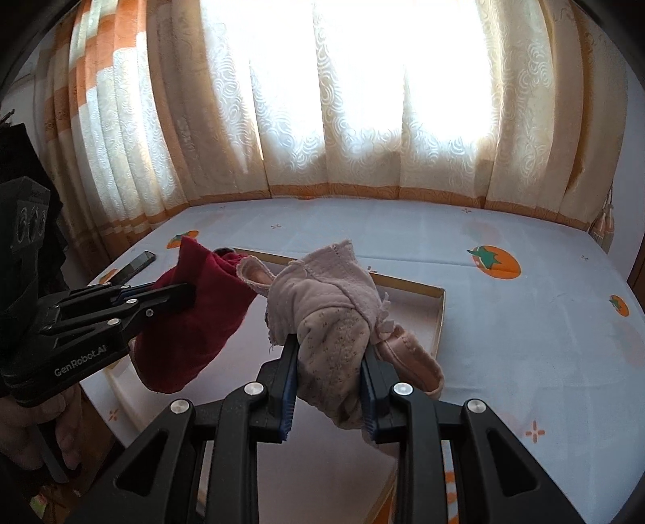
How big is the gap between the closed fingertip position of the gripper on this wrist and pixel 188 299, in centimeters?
9.3

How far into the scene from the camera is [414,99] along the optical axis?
320mm

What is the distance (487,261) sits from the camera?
0.910ft

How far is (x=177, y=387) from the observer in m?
0.154

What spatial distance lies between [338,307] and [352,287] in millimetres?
14

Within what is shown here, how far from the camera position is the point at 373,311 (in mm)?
104

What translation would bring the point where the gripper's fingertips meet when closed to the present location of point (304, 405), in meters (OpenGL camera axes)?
(-0.018, -0.061, -0.042)

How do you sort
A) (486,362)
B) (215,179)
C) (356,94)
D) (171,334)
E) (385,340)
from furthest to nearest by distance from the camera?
(215,179), (356,94), (486,362), (171,334), (385,340)

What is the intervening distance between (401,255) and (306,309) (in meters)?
0.245

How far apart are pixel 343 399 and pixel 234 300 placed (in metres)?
0.092

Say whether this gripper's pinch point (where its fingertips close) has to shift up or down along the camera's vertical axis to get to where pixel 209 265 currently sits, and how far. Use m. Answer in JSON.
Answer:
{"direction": "up", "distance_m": 0.044}

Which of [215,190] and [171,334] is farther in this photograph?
[215,190]

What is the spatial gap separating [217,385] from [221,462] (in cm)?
17.2

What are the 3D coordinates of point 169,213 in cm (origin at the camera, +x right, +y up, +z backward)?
(-51.6, 21.4, -68.3)

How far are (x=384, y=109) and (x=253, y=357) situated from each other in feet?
1.410

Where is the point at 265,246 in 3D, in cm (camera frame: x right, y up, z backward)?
(-9.4, 4.9, -37.9)

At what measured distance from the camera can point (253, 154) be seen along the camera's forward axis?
0.495m

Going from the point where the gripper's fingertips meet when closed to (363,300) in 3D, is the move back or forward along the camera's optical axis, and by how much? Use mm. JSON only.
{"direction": "back", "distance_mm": 27}

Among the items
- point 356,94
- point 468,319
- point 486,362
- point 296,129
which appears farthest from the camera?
point 296,129

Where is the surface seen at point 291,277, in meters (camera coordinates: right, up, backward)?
(-0.015, 0.000, -0.109)

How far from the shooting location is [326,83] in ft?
1.119

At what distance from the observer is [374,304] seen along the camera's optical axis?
0.106 metres

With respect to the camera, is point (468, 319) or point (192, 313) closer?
point (192, 313)

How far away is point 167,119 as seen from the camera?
0.458m

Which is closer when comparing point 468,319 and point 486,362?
point 486,362

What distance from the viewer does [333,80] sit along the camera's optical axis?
0.334 meters

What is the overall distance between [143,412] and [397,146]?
1.758 feet
